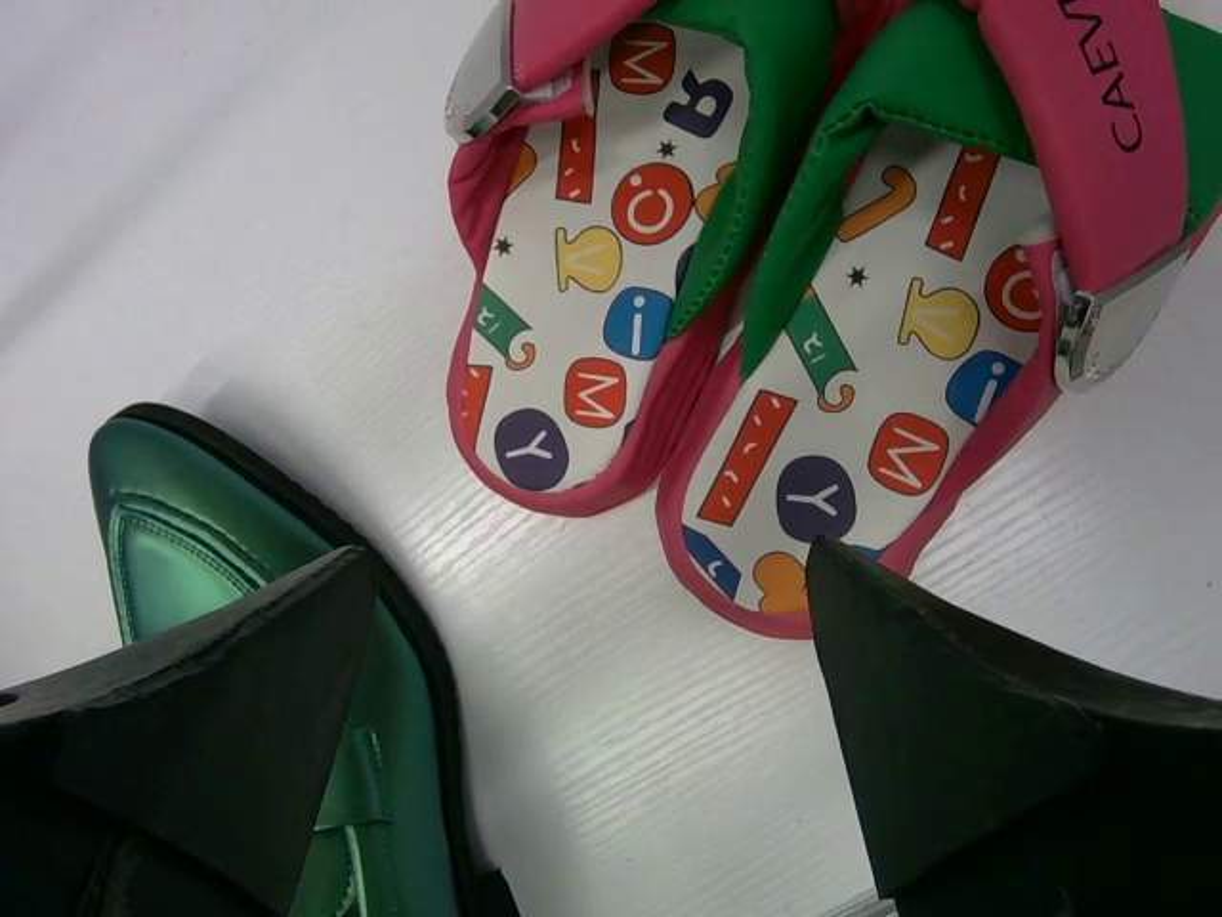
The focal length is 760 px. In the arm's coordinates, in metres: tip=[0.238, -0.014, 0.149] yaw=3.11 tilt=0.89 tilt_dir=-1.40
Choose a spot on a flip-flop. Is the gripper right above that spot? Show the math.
Flip-flop: at (881, 381)
Going straight down, the gripper lands at: (669, 521)
Error right in the image ≈ 0.063 m
Error up in the image ≈ 0.041 m
Image right, in the arm's axes = (cos(yaw), sin(yaw)) = (cos(3.11), sin(3.11)) = (-1.000, 0.032)
Image up, in the arm's axes = (-sin(yaw), cos(yaw)) = (-0.032, -1.000)
Move = error right * image right + error up * image up = 0.063 * (-1.000, 0.032) + 0.041 * (-0.032, -1.000) = (-0.064, -0.039) m
New position = tip + move = (0.238, -0.014) + (-0.064, -0.039) = (0.174, -0.053) m
Distance to move = sqrt((-0.064)^2 + (-0.039)^2) = 0.075 m
Lined up (within 0.02 m)? 0.075 >= 0.02, so no
